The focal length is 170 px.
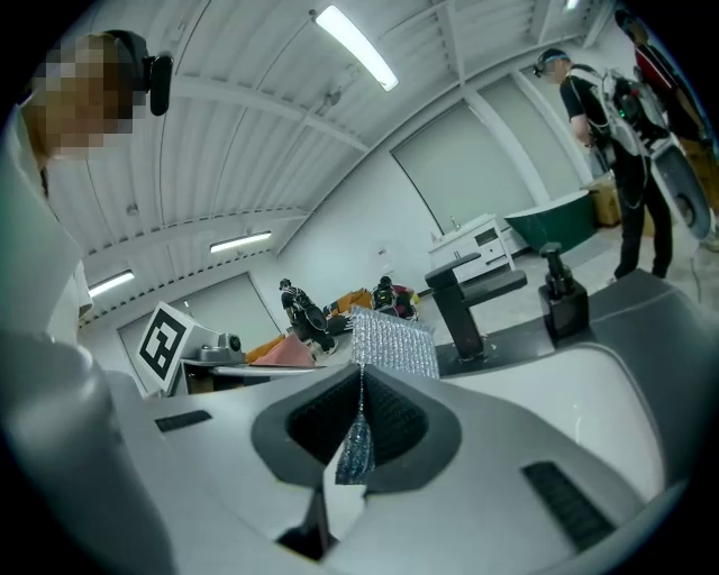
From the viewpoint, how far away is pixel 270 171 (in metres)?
1.94

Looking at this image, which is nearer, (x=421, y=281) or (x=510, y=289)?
(x=510, y=289)

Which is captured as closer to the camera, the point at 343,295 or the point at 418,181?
the point at 418,181

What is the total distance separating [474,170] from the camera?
1.96 metres

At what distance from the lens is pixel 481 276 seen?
2132 millimetres

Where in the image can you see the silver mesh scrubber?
(357, 439)

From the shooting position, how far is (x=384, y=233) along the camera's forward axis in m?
2.95

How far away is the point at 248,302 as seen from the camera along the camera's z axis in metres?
3.78

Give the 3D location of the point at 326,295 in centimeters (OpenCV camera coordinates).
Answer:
(-86.4, 31.3, 419.2)

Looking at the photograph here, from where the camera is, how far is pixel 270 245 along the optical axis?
13.865 ft

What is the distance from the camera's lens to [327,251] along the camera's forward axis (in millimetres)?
3719

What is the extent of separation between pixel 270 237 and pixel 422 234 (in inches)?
136.75

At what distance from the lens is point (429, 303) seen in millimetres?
2530

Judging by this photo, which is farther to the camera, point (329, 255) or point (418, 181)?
point (329, 255)

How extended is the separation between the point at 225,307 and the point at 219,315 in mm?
227

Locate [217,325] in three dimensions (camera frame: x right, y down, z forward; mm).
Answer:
(-3228, 940, 3100)

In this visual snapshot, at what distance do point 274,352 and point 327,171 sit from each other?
116.14 inches

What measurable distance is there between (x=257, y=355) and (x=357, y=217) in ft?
9.15
